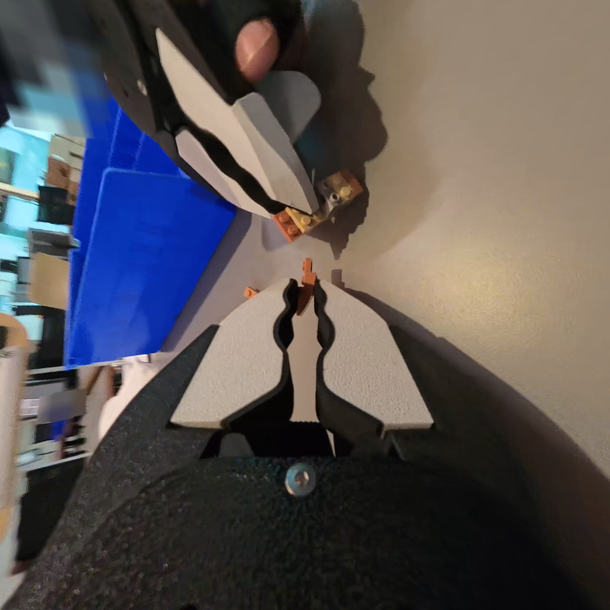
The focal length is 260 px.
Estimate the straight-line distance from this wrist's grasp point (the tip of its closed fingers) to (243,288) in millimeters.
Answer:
105

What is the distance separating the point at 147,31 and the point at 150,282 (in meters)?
0.21

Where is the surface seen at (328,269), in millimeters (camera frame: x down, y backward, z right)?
(-23, -163, 15)

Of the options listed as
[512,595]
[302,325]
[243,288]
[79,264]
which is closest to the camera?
[512,595]

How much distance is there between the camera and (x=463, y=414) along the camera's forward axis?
0.213ft

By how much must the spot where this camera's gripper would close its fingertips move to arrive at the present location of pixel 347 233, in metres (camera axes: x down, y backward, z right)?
(-0.032, -0.011, 0.026)

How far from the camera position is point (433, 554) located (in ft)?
0.13

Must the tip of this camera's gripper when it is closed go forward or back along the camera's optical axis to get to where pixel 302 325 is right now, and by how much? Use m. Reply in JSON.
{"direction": "forward", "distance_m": 0.032}

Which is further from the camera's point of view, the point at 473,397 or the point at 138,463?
the point at 473,397

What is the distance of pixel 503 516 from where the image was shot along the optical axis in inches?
1.87

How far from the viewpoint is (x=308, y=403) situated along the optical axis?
16.6cm

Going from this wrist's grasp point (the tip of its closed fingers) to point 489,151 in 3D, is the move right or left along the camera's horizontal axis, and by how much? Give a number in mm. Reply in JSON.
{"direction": "right", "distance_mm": 77}

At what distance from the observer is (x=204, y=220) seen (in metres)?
0.24

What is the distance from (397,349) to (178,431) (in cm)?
6.6

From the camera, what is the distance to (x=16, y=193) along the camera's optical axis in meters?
4.46

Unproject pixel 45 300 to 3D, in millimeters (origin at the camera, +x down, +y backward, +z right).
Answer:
(-28, -1475, -1495)

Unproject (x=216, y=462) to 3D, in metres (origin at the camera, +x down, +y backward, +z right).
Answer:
(0.031, -0.051, -0.018)

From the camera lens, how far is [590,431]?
81mm

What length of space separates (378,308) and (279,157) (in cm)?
8.8

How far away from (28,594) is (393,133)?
0.625 ft

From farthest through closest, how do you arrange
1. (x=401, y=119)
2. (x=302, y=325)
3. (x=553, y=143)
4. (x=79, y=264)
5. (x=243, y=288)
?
(x=79, y=264)
(x=243, y=288)
(x=302, y=325)
(x=401, y=119)
(x=553, y=143)

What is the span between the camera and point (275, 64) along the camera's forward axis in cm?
13.4

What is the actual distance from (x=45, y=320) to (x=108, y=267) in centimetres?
256.2

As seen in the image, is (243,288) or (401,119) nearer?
(401,119)

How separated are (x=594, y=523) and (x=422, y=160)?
14.9cm

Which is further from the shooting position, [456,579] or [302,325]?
[302,325]

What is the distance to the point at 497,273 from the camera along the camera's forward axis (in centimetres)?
10.1
